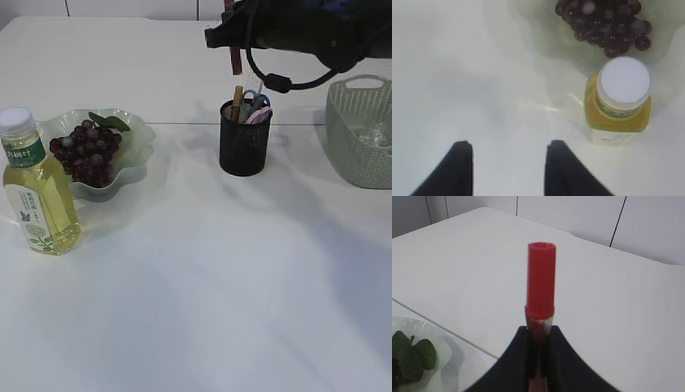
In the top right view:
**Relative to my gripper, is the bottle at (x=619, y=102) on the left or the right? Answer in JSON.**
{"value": "right"}

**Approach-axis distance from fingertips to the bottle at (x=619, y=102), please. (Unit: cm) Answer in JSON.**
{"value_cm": 15.9}

